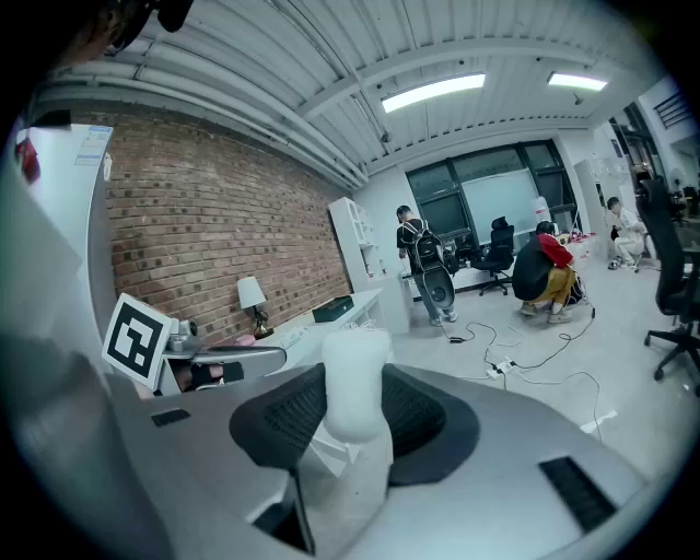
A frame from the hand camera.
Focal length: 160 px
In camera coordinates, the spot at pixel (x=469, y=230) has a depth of 285.9 centimeters.
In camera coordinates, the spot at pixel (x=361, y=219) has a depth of 262.3 centimeters.
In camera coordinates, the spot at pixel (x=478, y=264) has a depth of 254.7 centimeters.
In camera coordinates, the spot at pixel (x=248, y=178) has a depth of 122.2 centimeters.
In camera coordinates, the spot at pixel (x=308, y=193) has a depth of 201.0 centimeters.
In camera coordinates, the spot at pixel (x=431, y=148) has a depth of 251.7 centimeters.
